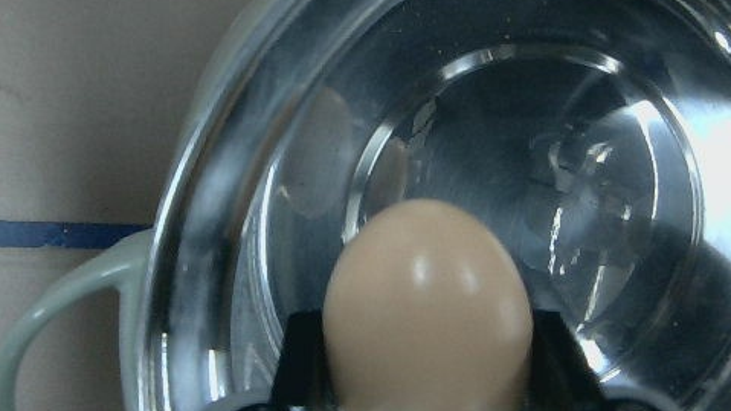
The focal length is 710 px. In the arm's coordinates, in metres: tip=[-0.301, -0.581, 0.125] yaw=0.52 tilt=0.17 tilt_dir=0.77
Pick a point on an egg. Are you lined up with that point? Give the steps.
Egg: at (428, 309)
Going straight down, the gripper lands at: (423, 356)
Error right in the image ≈ -0.005 m
Error up in the image ≈ 0.021 m
Image right, in the arm's axes = (cos(yaw), sin(yaw)) = (cos(0.52), sin(0.52)) = (0.868, 0.497)
Image up, in the arm's axes = (-sin(yaw), cos(yaw)) = (-0.497, 0.868)
Move = error right × image right + error up × image up = -0.005 × (0.868, 0.497) + 0.021 × (-0.497, 0.868) = (-0.015, 0.016) m
New position = tip + move = (-0.301, -0.581) + (-0.015, 0.016) = (-0.316, -0.565) m
Distance to move = √((-0.015)² + 0.016²) = 0.022 m
Lined up (within 0.02 m)? 0.022 ≥ 0.02, so no
